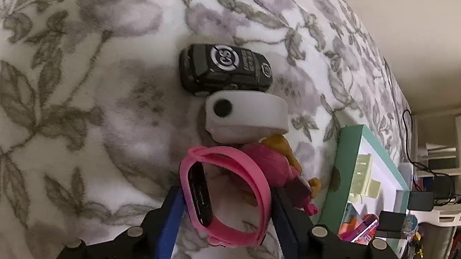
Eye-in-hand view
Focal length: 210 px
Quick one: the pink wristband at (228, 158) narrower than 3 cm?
No.
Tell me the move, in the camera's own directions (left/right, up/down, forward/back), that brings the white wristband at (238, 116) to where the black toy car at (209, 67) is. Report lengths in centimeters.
Left by 1.6 cm, up by 3.0 cm, forward by 1.1 cm.
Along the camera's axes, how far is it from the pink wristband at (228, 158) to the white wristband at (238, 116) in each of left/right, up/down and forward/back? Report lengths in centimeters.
Right by 0.5 cm, up by 2.2 cm, back by 0.3 cm.
